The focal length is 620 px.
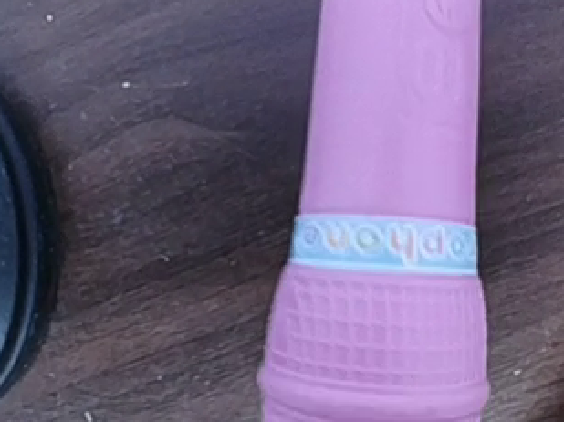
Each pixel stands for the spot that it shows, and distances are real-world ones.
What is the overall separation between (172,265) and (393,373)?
0.073 m

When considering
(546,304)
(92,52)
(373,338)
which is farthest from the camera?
(92,52)

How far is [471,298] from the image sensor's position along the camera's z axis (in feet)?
0.370

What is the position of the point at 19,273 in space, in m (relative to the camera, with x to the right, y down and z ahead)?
(-0.068, 0.016, 0.150)

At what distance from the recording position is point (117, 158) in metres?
0.161

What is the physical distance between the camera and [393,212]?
0.110 m

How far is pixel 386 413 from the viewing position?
104mm

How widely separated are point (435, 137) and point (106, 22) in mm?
99

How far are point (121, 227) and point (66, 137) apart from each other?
0.030 m

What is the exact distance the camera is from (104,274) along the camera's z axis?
16.2cm

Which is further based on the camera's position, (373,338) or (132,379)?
(132,379)

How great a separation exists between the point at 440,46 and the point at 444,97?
1.0 cm

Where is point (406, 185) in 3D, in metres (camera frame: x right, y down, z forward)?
(0.022, -0.005, 0.111)

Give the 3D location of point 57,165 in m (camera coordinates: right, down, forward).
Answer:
(-0.062, -0.012, 0.164)

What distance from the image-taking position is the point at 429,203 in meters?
0.111

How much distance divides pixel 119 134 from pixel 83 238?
3.0 centimetres

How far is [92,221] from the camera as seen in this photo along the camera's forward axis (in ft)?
0.532

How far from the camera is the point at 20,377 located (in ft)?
0.545

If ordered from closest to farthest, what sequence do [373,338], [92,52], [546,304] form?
1. [373,338]
2. [546,304]
3. [92,52]

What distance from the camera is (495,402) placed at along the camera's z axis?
0.143 meters

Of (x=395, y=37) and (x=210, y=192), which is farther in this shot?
(x=210, y=192)

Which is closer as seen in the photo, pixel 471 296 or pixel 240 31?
pixel 471 296

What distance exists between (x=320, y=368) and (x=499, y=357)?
58 millimetres
